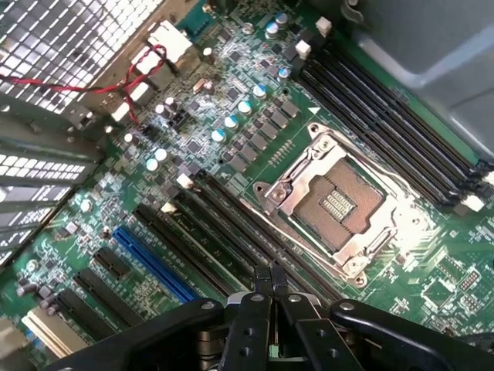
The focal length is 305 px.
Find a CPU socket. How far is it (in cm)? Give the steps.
Pixel: (339, 202)
Opposite edges: (292, 163), (382, 247)
Span in pixels = √((382 - 292)² + (247 - 163)²) = 123 px
True span ≈ 8.1 cm
Distance from the camera = focal length × true span / span in pixels = 305 × 8.1 / 123 = 20.1 cm
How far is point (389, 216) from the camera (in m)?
0.203
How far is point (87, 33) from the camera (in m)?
0.151
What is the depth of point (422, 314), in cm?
20.5
